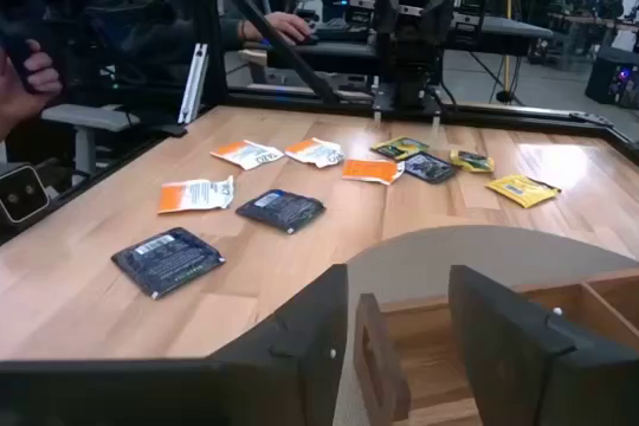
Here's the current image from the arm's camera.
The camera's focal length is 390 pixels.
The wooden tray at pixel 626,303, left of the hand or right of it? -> right
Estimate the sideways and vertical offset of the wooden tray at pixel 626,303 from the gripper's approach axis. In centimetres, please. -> 18.4 cm right / 10.6 cm down
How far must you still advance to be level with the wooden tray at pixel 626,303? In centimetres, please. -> 14.8 cm
